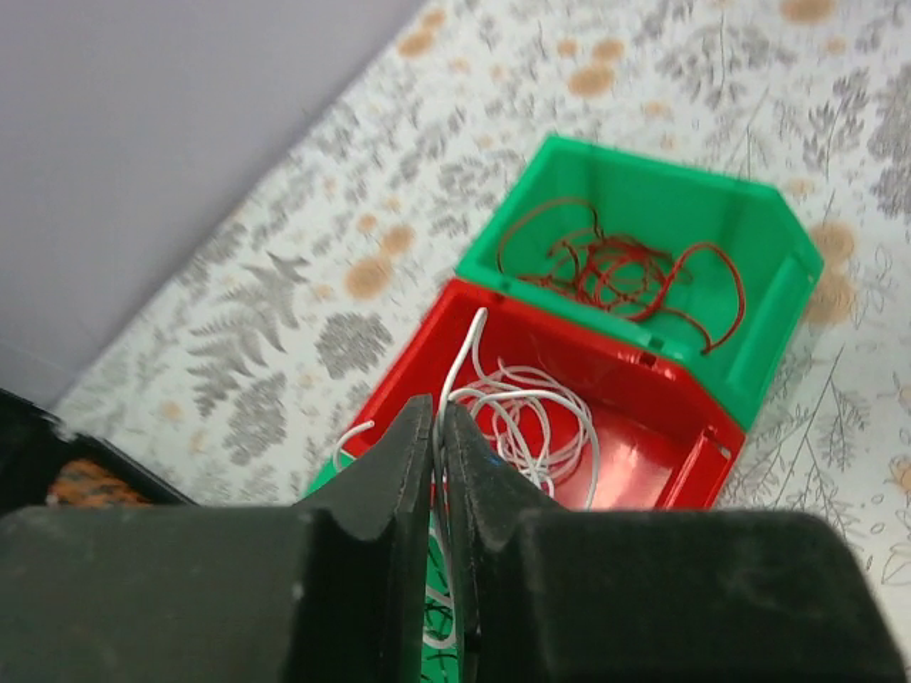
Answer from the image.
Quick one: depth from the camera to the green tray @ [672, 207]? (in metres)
~0.341 metres
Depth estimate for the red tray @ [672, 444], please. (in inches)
~12.7 inches
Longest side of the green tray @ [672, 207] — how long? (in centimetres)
~18.1 centimetres
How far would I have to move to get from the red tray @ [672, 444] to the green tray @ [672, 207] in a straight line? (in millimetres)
~144 millimetres
